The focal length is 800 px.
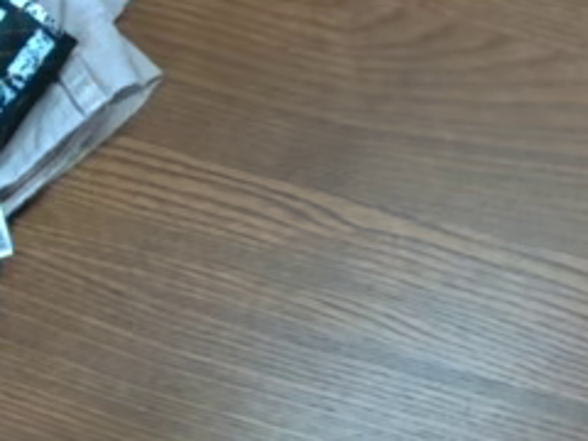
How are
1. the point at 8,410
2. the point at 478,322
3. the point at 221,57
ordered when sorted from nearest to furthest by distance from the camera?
1. the point at 8,410
2. the point at 478,322
3. the point at 221,57

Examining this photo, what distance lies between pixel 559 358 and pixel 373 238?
10.9 cm

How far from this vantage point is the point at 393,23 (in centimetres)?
44.8

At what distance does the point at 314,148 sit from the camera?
1.375 ft

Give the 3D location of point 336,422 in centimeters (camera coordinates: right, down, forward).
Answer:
(2.0, 9.5, 37.6)

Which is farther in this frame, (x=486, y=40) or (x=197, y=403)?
(x=486, y=40)

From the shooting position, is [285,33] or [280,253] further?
[285,33]

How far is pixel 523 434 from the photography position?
1.251ft

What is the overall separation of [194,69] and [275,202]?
86 millimetres

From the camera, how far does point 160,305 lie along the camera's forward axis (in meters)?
0.39

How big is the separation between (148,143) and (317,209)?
0.09 meters

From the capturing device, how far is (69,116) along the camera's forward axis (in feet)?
1.12

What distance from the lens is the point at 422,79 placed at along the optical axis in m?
0.44

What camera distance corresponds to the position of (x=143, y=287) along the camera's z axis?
1.271ft

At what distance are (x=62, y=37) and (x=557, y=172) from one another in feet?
0.86

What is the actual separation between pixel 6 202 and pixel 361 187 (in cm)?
17.4

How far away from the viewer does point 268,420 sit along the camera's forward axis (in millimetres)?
374

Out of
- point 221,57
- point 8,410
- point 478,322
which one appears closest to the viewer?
point 8,410

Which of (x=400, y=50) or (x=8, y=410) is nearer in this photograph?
(x=8, y=410)

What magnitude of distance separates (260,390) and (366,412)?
51mm

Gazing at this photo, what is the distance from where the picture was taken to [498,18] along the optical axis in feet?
1.49

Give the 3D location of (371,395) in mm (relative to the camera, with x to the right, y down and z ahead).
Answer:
(37, 84, 381)

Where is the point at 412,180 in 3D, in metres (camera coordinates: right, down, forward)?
(0.062, -0.021, 0.418)
